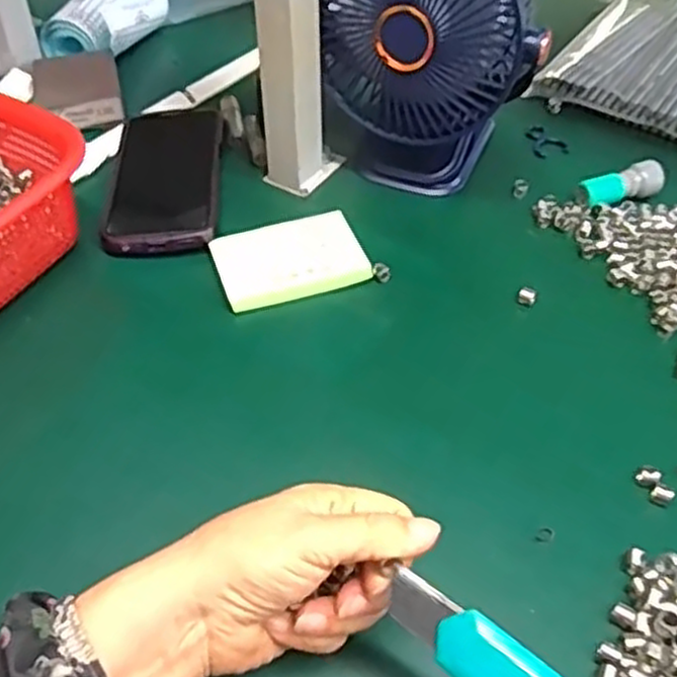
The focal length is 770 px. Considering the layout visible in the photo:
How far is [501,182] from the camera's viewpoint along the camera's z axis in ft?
1.96

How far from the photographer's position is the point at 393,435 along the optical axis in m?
0.42

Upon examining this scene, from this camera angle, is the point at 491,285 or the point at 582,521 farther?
the point at 491,285

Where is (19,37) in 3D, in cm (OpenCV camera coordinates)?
(-27.9, -26.2, 68.6)

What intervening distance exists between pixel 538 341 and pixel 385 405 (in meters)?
0.11

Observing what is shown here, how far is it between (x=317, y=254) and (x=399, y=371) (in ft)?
0.36

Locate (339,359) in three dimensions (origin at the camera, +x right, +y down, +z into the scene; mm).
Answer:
(1, 13, 463)

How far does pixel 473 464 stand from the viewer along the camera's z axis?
16.14 inches

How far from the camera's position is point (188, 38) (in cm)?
80.8

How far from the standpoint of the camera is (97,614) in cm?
27.8

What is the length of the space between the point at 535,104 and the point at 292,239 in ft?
0.92

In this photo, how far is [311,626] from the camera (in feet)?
0.98

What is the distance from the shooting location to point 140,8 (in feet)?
2.43

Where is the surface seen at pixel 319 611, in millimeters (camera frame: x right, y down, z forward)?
(-8, 109, 302)

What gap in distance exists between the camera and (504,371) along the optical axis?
0.46 meters

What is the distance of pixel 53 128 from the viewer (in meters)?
0.51

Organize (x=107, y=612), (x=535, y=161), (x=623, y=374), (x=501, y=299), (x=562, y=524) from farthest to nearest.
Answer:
(x=535, y=161)
(x=501, y=299)
(x=623, y=374)
(x=562, y=524)
(x=107, y=612)

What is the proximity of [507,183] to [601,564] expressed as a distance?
32.1cm

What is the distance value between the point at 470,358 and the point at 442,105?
0.615 ft

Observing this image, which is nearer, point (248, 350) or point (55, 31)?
point (248, 350)

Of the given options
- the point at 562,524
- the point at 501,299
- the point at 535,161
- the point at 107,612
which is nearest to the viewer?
the point at 107,612

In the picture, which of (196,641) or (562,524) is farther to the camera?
(562,524)

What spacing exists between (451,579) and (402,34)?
1.101ft
